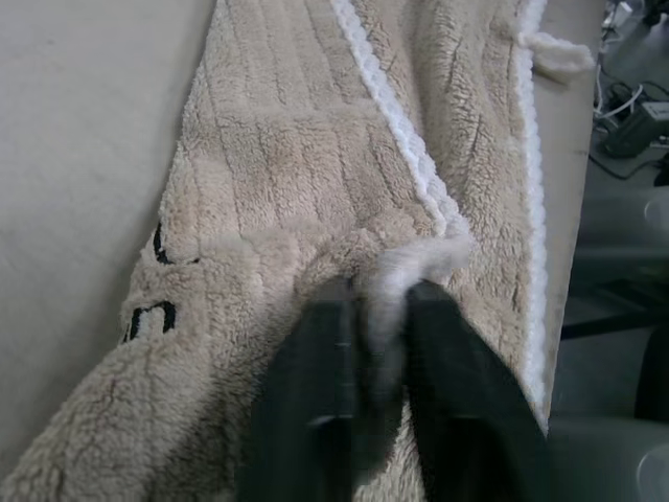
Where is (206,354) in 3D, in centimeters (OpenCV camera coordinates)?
(-2.5, 2.0, 8.1)

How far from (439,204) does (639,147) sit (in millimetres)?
1243

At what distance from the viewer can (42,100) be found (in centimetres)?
12.9

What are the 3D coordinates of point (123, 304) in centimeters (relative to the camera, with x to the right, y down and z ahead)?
(-4.8, 1.2, 9.4)

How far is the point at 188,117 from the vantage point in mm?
126

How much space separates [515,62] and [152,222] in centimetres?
15.0

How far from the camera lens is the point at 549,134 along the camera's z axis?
0.157m

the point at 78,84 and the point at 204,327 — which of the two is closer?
the point at 204,327

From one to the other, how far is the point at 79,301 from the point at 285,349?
0.062 meters

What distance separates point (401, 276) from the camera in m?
0.087

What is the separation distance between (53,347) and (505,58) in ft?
0.597

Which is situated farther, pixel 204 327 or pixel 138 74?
pixel 138 74

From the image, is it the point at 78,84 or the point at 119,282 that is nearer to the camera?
the point at 119,282

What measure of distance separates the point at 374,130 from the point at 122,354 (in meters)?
0.092

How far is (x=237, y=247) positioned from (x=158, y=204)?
0.030 m

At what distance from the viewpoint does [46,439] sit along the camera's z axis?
69mm

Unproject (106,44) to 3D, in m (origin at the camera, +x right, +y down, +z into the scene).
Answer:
(-0.081, -0.075, 0.146)

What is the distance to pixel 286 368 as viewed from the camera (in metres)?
0.064

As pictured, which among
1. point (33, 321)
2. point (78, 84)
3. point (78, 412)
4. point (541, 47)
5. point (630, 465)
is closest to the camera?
point (78, 412)

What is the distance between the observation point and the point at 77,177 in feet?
0.384

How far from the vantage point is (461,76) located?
14.6 cm

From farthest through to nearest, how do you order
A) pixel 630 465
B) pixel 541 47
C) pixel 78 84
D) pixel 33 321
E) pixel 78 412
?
pixel 630 465, pixel 541 47, pixel 78 84, pixel 33 321, pixel 78 412

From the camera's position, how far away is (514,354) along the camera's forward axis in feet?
0.337
